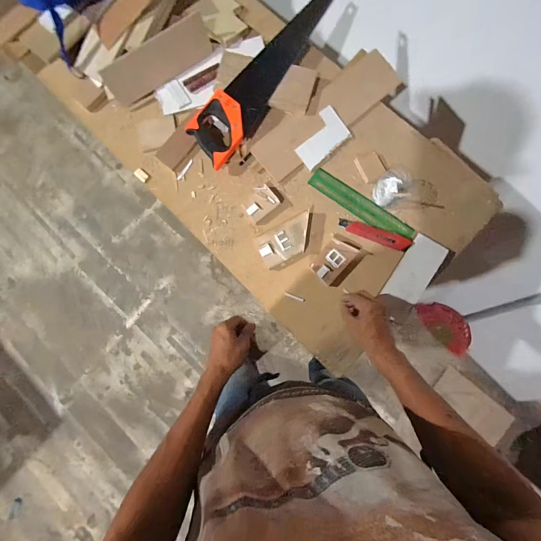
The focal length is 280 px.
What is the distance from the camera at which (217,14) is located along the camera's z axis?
667 millimetres

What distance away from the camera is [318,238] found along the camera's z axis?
0.63 m

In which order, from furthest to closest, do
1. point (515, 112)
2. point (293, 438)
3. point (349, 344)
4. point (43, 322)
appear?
point (43, 322) > point (515, 112) > point (349, 344) > point (293, 438)

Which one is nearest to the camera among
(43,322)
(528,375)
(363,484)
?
(363,484)

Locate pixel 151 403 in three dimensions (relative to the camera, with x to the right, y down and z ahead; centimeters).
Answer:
(-58.0, 64.5, 139.0)

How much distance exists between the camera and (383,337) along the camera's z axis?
0.48 metres

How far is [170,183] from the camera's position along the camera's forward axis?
2.120 feet

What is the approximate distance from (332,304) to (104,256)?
4.247 ft

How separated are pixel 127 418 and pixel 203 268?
0.82 meters

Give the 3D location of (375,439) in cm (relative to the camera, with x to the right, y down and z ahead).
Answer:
(11.6, 18.4, 31.1)

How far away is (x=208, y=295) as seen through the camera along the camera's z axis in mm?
1421

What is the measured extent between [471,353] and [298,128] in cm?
128.4

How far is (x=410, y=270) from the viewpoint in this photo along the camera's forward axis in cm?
59.8

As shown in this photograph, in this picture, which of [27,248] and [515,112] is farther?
[27,248]

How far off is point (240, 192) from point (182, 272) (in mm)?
909

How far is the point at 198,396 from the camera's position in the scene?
0.45 meters

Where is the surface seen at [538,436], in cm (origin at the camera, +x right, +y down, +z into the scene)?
(120.9, 74.7, 127.4)

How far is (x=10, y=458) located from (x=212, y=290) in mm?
1253

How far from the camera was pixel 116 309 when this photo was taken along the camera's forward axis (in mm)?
1435

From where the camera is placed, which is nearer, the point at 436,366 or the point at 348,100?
the point at 348,100

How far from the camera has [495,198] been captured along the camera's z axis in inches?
24.45

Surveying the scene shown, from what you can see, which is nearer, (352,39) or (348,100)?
(348,100)

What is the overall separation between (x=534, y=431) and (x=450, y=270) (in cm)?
84.9
